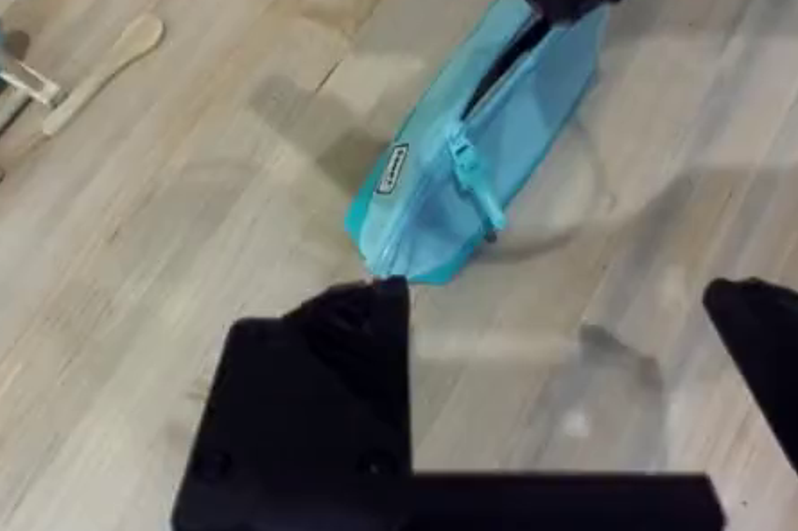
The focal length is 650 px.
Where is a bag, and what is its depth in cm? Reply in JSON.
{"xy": [485, 121], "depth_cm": 34.2}
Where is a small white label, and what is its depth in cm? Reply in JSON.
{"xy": [393, 167], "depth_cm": 37.9}
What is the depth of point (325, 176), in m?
0.43
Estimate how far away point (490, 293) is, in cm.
41.1
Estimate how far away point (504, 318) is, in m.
0.41
